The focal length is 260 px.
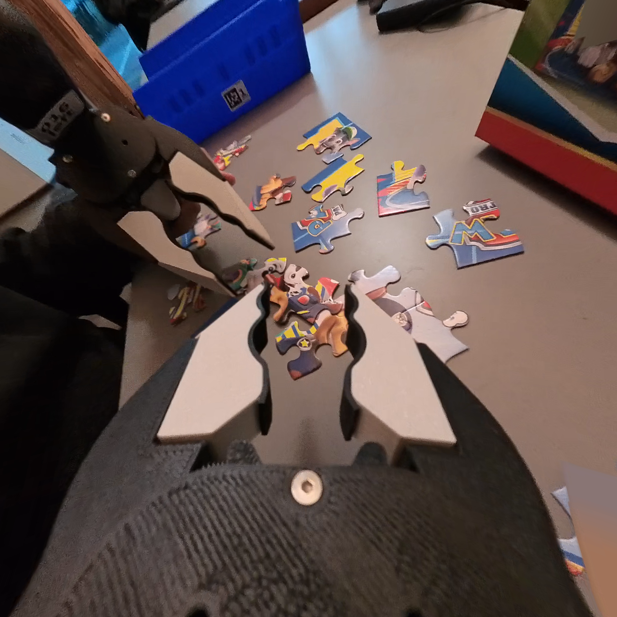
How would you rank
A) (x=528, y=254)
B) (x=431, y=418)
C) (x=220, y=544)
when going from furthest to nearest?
(x=528, y=254), (x=431, y=418), (x=220, y=544)

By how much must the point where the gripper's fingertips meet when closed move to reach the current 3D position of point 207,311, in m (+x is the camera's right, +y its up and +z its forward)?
(-0.105, -0.018, 0.116)

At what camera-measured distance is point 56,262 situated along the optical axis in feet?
1.025

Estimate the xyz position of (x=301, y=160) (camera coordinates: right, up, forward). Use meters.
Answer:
(-0.009, 0.191, 0.334)

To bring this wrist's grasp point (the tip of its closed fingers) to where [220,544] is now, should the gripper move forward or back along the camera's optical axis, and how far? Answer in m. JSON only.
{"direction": "back", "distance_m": 0.110}

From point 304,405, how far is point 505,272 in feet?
0.561

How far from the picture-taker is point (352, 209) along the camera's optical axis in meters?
0.264

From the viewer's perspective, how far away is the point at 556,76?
6.57 inches

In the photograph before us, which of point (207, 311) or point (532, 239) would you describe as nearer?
point (532, 239)

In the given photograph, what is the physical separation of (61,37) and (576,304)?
2065mm

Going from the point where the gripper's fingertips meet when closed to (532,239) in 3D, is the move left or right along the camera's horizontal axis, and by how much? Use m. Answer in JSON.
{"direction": "right", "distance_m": 0.161}

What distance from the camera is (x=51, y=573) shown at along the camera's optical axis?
0.140 ft

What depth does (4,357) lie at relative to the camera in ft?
0.776

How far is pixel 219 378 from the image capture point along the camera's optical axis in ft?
0.254

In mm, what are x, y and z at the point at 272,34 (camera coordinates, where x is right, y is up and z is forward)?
(-54, 408, 385)

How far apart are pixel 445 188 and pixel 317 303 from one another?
0.512 feet

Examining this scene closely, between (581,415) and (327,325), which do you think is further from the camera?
(327,325)

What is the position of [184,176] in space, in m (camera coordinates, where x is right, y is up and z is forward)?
(-0.097, 0.104, 0.203)

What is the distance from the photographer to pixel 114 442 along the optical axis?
6.1cm

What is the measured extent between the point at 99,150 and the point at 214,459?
0.775 feet

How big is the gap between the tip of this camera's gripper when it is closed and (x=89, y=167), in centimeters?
18.6

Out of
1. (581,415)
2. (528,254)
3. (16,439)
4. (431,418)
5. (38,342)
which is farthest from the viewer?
(38,342)

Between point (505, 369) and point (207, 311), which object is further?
point (207, 311)

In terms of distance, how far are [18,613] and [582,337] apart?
0.765 ft

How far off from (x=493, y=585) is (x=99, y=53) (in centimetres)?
219.0

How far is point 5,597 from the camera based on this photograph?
0.626 ft

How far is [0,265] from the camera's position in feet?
0.989
